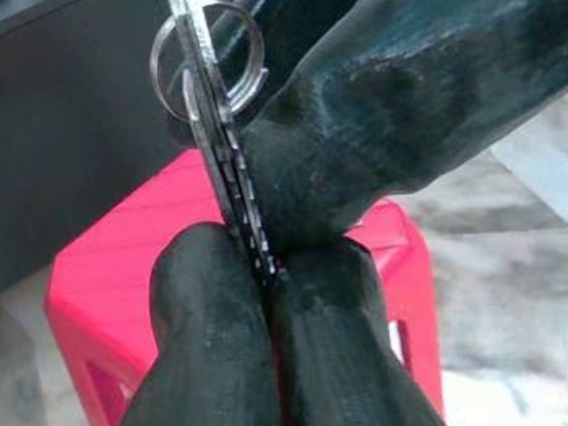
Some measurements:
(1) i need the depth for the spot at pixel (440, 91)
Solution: 3.4 inches
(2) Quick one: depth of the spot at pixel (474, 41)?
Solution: 3.4 inches
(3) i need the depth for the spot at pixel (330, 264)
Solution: 3.4 inches
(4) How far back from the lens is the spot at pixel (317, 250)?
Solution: 3.5 inches
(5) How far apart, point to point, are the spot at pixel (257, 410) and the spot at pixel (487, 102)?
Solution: 2.1 inches
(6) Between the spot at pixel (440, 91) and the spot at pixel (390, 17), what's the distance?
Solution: 0.5 inches
